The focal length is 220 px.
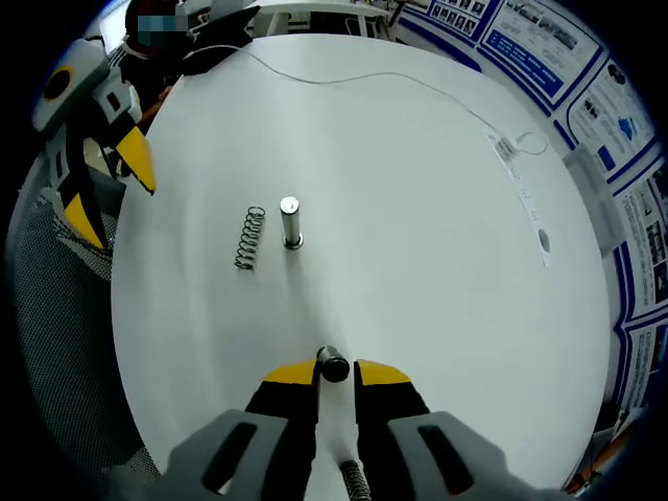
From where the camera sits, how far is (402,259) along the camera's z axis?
0.632 ft

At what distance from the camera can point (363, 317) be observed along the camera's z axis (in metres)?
0.172

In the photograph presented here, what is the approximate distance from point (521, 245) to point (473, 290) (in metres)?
0.131

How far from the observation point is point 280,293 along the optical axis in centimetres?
16.8

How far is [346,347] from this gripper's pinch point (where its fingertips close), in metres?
0.039

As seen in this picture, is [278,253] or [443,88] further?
[443,88]

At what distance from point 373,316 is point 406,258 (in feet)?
0.202

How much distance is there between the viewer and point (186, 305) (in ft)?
0.499

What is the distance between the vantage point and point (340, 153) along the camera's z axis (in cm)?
22.0

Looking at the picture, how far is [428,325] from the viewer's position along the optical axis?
0.178 m

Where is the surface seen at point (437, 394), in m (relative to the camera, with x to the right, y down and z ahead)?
(0.091, 0.125, 0.159)

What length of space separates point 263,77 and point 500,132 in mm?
482

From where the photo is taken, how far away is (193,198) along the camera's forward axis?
18.1 centimetres

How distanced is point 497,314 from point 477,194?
152mm

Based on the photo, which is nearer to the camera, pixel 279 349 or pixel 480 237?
pixel 279 349

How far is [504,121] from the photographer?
1.163 ft

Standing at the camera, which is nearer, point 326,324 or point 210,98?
point 326,324

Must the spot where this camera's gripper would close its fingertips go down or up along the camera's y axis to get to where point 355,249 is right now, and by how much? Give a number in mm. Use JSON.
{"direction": "up", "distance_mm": 69}

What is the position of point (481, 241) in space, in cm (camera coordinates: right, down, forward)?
(16.5, -1.9, 21.5)

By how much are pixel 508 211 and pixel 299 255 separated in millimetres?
292

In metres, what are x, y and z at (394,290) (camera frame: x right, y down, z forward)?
(0.048, 0.028, 0.183)

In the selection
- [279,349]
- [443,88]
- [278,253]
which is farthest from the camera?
[443,88]

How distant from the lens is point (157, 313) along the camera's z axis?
14.4 centimetres

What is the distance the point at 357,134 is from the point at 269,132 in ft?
0.341

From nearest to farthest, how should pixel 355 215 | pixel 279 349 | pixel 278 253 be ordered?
pixel 279 349, pixel 278 253, pixel 355 215

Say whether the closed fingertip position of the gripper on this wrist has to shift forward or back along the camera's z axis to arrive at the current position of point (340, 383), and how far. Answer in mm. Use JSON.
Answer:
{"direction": "forward", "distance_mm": 28}

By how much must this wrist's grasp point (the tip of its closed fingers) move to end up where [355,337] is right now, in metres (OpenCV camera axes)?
(0.010, 0.001, 0.041)
